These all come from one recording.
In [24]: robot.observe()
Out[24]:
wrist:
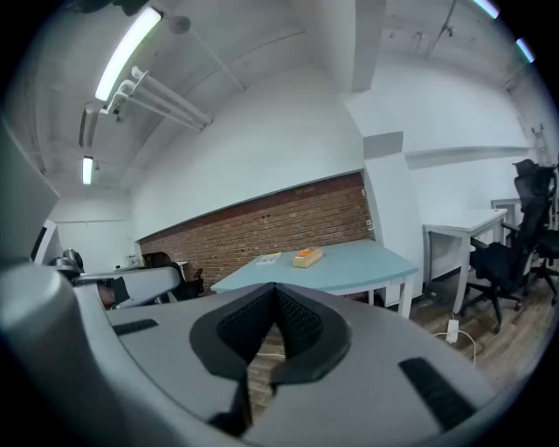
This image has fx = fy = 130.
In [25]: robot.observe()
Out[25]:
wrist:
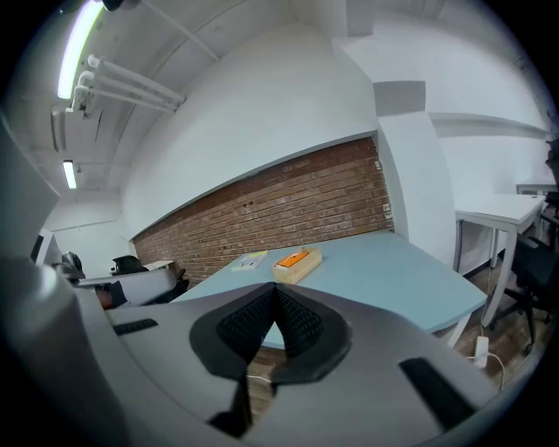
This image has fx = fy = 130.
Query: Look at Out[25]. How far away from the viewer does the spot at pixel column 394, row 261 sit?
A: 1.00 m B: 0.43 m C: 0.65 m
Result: B
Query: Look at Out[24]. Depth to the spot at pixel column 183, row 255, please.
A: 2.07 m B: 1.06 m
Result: A
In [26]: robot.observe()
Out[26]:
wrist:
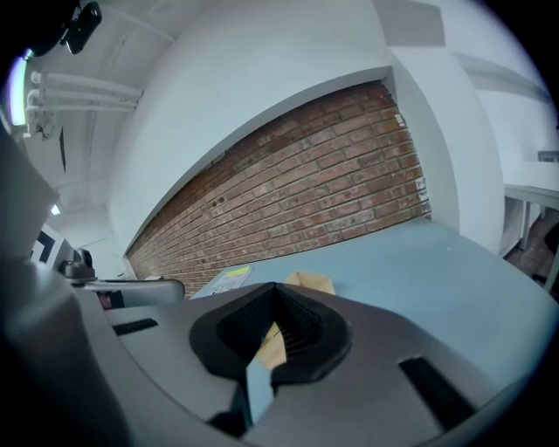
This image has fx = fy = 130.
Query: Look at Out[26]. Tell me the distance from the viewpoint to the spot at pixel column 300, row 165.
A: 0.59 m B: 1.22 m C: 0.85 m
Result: A
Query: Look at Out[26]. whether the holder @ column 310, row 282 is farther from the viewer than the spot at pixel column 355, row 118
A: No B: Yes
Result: A
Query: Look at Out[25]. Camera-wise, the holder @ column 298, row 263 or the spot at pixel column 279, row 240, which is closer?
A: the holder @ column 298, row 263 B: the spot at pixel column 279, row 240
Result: A
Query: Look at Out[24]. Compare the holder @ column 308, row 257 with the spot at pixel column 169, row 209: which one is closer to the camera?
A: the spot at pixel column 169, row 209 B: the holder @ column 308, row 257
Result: B
